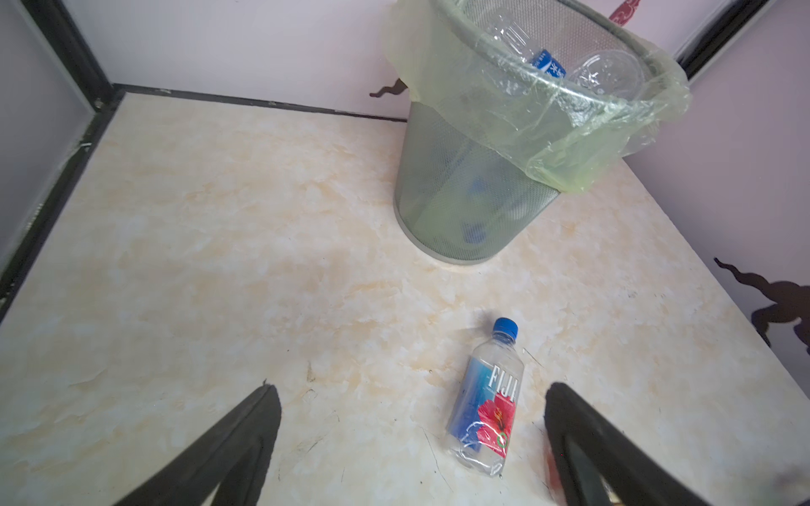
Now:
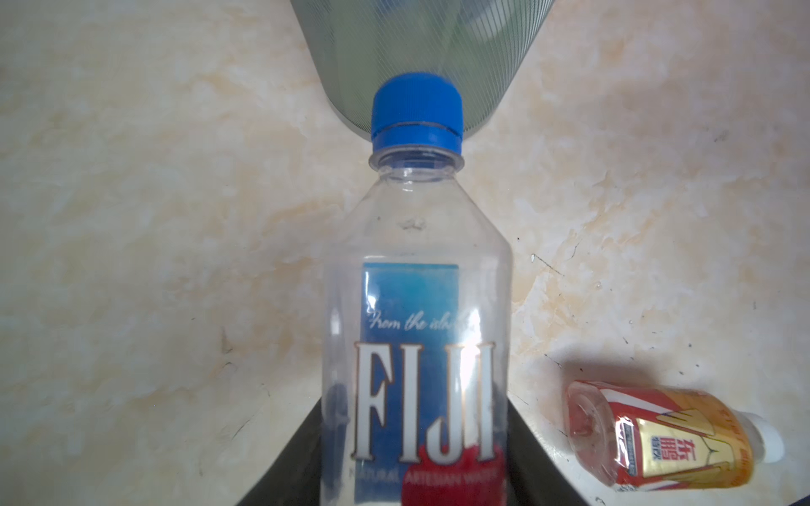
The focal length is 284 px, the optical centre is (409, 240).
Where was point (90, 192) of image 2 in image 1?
[224, 242]
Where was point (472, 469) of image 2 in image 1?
moved
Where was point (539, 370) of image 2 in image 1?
[529, 433]
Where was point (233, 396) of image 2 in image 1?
[311, 416]
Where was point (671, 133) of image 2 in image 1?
[604, 286]
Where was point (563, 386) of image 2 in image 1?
[544, 448]
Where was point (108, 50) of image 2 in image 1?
[252, 150]
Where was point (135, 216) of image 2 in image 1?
[254, 266]
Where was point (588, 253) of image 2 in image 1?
[558, 354]
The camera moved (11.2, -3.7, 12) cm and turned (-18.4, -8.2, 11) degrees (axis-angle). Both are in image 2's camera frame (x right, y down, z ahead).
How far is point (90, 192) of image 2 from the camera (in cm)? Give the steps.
Match in image 1: (224, 242)
Lens distortion: small
With the camera's turn undone = (224, 242) rotated by (18.4, 8.2, -11) degrees = (268, 183)
Parallax in x = 268 - 90 = 178 px
Pixels from centre = 268 - 409 = -141 px
Depth = (focal length * move right - pixels from centre * move ahead) / parallax = (284 * 11.2 - (-141) * 12) / 178 = (3180.8 - (-1692)) / 178 = 4872.8 / 178 = 27.4 cm
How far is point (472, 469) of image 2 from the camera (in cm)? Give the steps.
Match in image 1: it moved, so can't triangulate
Depth: about 6.1 cm
